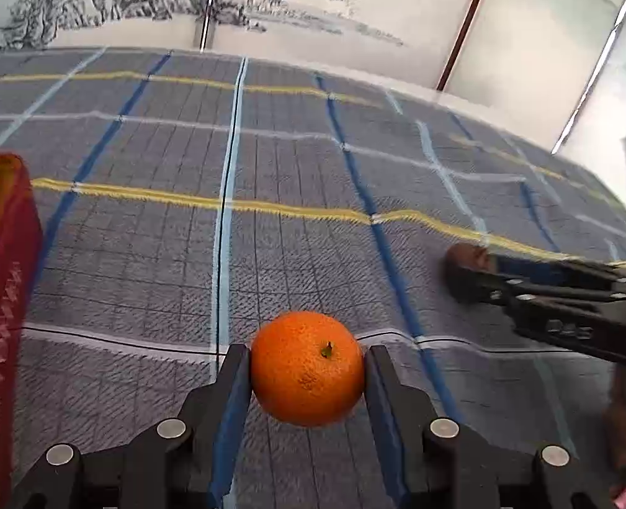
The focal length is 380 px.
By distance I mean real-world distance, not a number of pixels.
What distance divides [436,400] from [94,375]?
0.523 ft

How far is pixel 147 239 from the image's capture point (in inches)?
7.91

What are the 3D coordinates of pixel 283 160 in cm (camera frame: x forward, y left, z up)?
(29.6, 2.3, 7.4)

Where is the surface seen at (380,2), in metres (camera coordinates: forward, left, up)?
(0.591, -0.125, 0.467)

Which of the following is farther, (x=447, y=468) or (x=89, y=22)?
(x=89, y=22)

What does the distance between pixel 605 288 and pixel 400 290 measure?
0.135m

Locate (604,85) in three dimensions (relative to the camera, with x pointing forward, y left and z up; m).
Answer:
(0.759, -0.816, 0.473)

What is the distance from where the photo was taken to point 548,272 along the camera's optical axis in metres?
0.219

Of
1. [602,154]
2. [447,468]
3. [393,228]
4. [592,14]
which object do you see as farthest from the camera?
[602,154]

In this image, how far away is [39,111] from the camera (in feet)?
0.897

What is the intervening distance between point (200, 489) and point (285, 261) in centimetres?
16.2

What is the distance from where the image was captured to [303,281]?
20.9 cm

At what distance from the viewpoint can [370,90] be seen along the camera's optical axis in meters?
0.506

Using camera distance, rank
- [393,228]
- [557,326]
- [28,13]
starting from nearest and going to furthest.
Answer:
[557,326] < [393,228] < [28,13]

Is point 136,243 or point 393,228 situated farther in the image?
point 393,228

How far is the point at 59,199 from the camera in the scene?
204 millimetres

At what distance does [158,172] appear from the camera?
0.813 feet

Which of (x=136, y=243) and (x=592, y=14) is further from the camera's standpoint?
(x=592, y=14)

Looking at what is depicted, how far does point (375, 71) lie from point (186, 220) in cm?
61.7

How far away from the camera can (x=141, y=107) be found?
1.020 ft

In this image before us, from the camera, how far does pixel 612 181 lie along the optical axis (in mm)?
837

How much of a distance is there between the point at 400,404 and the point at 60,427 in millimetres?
130

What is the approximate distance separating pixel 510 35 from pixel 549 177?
41.8cm
